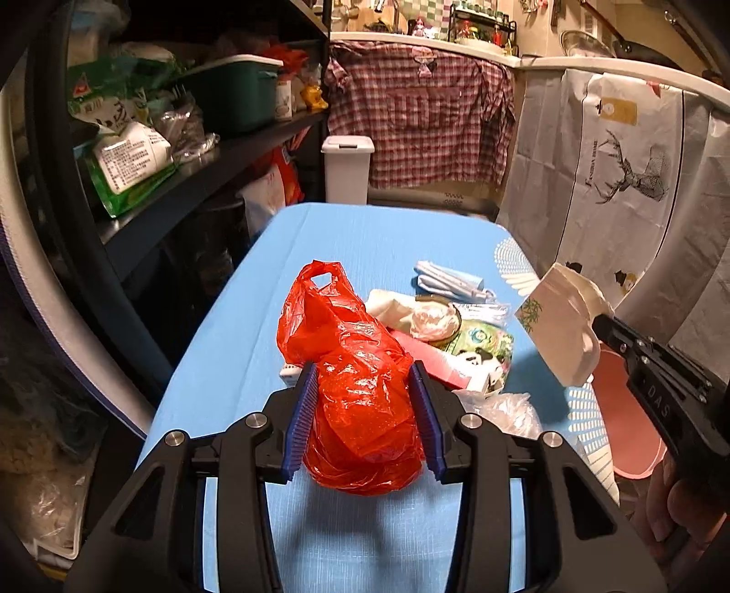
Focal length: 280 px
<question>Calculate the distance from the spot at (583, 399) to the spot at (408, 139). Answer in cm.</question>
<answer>116.1</answer>
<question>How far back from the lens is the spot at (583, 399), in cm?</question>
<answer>23.3</answer>
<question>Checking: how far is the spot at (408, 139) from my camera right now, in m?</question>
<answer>1.072</answer>
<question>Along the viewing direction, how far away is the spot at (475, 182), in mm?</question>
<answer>1208</answer>
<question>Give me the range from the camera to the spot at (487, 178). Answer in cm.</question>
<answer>116.1</answer>
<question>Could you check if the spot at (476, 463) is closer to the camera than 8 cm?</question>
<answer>yes</answer>
